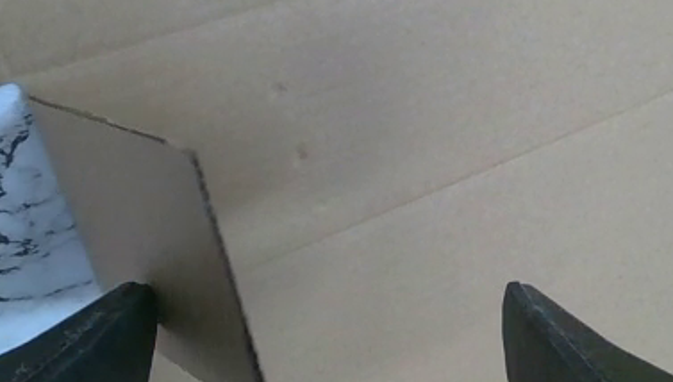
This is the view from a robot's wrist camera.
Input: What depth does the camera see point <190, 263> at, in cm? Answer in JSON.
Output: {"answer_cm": 13.3}
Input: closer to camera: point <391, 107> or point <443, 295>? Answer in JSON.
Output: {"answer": "point <391, 107>"}
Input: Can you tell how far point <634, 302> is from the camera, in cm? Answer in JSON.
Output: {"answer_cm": 26.4}
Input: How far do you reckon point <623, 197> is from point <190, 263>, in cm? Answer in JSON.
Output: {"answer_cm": 15.9}
